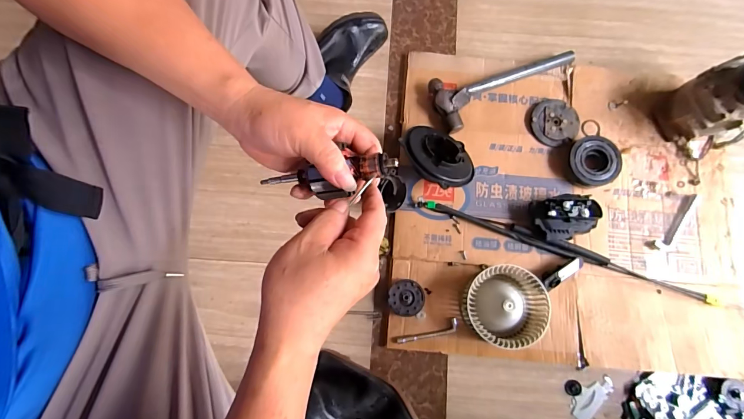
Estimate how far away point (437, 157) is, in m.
0.698
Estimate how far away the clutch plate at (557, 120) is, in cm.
77.7
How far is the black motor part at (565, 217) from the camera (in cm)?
71.0
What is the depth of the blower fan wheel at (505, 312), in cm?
67.1
